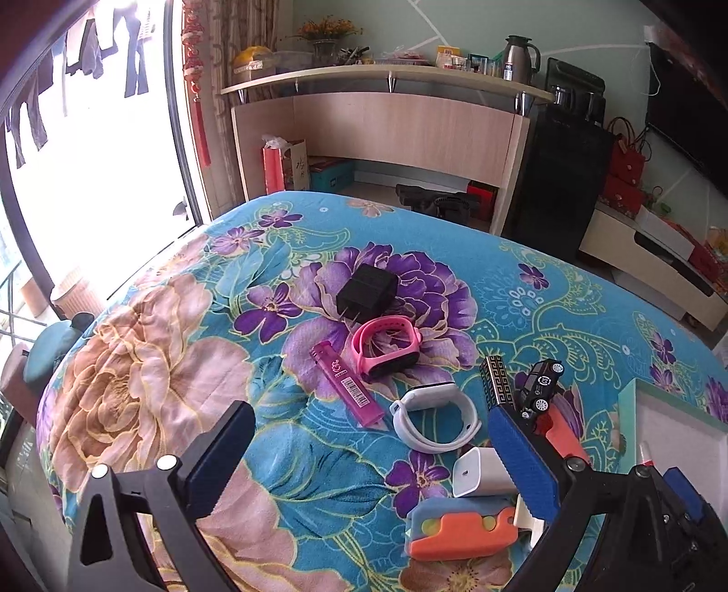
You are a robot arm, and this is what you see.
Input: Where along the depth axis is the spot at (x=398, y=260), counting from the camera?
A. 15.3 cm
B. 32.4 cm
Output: B
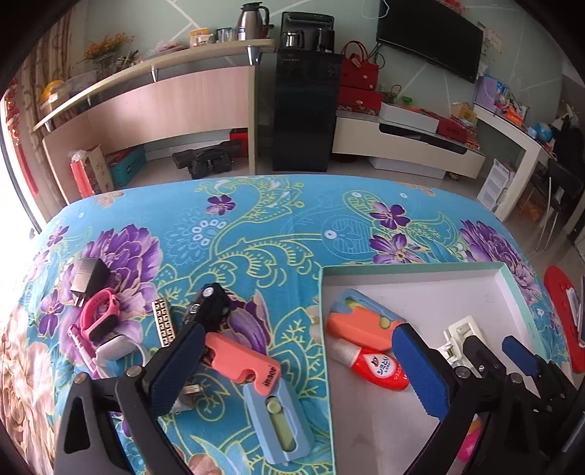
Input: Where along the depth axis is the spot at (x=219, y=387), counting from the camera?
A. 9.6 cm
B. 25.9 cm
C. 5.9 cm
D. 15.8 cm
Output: D
